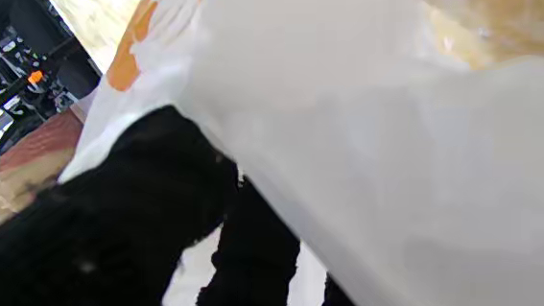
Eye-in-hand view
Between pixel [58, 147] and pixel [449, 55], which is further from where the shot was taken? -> pixel [58, 147]
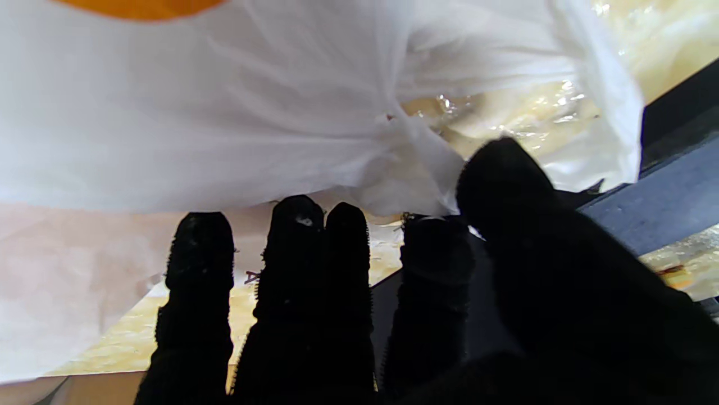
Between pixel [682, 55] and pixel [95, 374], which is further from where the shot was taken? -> pixel [95, 374]
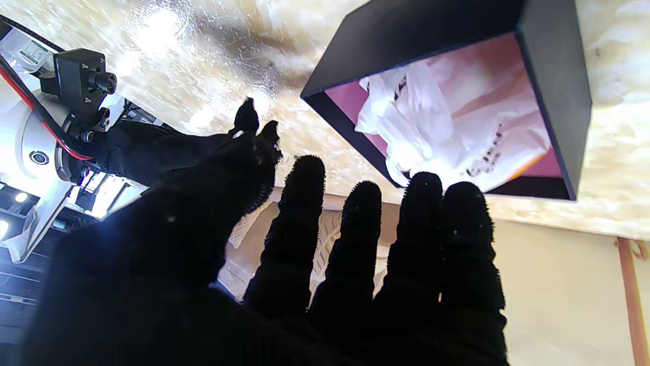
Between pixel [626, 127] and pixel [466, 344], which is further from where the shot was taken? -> pixel [626, 127]
